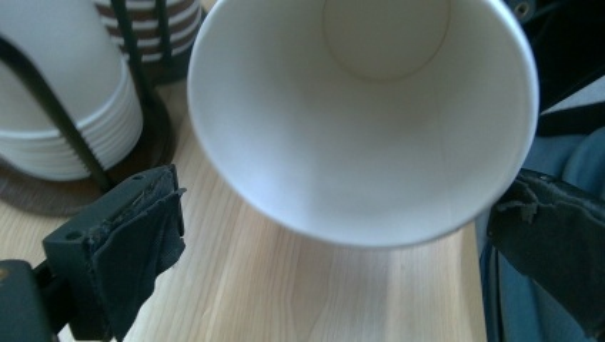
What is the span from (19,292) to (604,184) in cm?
30.8

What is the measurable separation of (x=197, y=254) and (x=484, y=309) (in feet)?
0.652

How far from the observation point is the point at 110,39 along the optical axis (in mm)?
151

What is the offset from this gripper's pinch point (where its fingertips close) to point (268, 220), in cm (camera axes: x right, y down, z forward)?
(-3.2, 2.5, 9.2)

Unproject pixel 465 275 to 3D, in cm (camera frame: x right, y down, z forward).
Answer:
(11.9, 7.6, 22.3)

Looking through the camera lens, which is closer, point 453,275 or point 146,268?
point 146,268

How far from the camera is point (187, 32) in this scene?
0.726 feet

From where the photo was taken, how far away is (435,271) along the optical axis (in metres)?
0.219

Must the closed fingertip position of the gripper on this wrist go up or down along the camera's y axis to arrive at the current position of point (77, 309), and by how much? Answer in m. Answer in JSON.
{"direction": "down", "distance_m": 0.020}

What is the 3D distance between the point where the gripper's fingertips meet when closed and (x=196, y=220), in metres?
0.113

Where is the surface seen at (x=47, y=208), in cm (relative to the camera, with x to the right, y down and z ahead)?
(-13.9, 2.1, 16.7)

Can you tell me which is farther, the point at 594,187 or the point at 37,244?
the point at 594,187

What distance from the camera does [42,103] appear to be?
105 millimetres

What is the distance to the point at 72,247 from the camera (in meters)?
0.055

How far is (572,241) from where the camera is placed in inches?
2.52

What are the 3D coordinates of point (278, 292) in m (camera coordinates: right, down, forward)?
(-0.014, 0.074, 0.187)

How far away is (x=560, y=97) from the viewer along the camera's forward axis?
38.9 centimetres

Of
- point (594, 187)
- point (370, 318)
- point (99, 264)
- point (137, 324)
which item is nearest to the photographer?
point (99, 264)

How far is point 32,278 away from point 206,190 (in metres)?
0.153

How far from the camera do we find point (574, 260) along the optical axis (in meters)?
0.064

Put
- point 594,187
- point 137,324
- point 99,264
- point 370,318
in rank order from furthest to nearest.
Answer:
1. point 594,187
2. point 370,318
3. point 137,324
4. point 99,264

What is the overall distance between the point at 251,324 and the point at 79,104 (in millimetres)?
143

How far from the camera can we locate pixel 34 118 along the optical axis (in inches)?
5.15

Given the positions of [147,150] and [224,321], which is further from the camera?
[147,150]

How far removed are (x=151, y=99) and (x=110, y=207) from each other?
16.1cm

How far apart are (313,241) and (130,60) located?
154 mm

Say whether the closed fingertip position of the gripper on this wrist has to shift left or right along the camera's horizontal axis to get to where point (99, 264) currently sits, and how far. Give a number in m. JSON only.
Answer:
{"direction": "left", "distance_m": 0.048}
